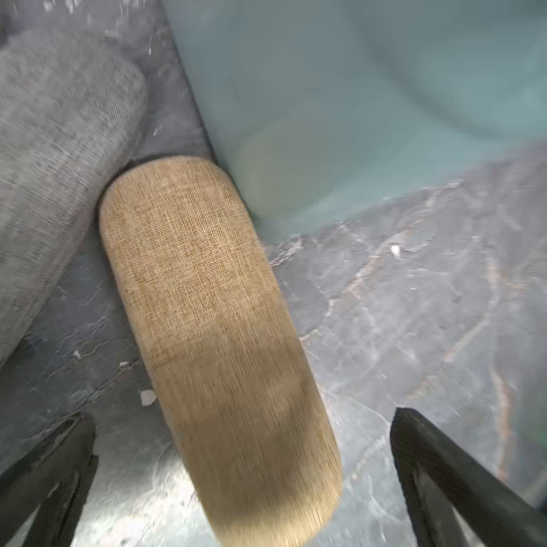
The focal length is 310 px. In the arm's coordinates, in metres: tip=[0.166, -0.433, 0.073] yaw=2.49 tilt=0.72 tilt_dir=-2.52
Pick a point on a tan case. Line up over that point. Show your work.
Tan case: at (210, 308)
Going straight down, the gripper lands at: (231, 417)
Offset right in the image ≈ -0.010 m
Offset up in the image ≈ 0.038 m
Image right, in the arm's axes = (cos(yaw), sin(yaw)) = (cos(2.49), sin(2.49)) = (-0.795, 0.606)
Image up, in the arm's axes = (-sin(yaw), cos(yaw)) = (-0.606, -0.795)
Move = offset right × image right + offset up × image up = -0.010 × (-0.795, 0.606) + 0.038 × (-0.606, -0.795) = (-0.015, -0.036) m
Target = tip + move = (0.166, -0.433) + (-0.015, -0.036) = (0.151, -0.469) m
Length of the move = √((-0.015)² + (-0.036)²) = 0.039 m
Lined up to begin with (within 0.02 m)? 0.039 ≥ 0.02, so no
